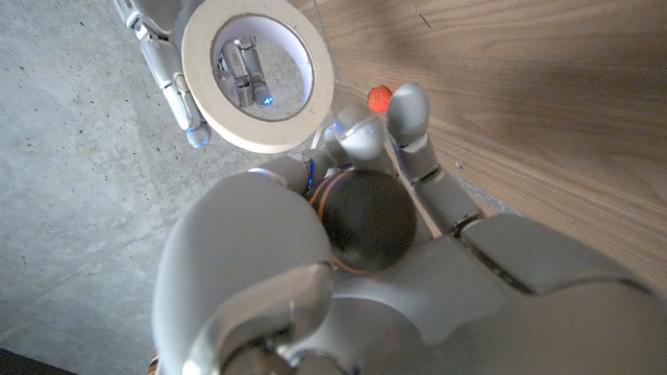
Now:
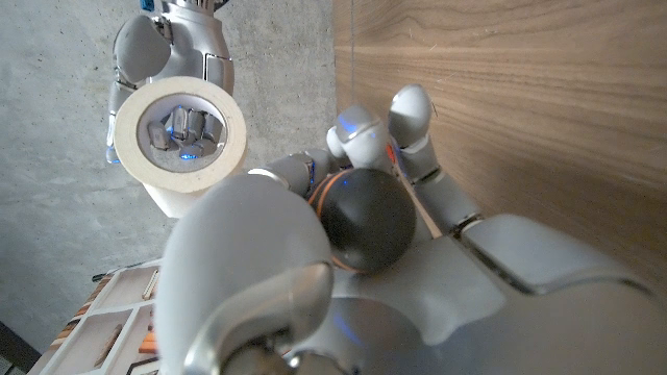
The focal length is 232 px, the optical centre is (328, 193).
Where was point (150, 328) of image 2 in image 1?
hidden
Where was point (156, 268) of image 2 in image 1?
hidden
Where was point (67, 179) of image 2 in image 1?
[100, 244]
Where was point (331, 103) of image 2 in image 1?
hidden
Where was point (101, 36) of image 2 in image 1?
[72, 98]
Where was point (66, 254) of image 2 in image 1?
[126, 308]
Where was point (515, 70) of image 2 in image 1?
out of view
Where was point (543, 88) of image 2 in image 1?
out of view
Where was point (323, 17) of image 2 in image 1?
out of view
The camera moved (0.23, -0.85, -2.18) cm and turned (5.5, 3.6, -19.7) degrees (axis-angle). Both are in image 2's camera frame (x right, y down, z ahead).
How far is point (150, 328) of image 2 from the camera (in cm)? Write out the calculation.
Same point in image 1: hidden, so can't triangulate
Depth by eye ≈ 60.2 cm
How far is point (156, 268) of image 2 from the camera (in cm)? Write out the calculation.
Same point in image 1: hidden, so can't triangulate
Depth by eye ≈ 80.8 cm
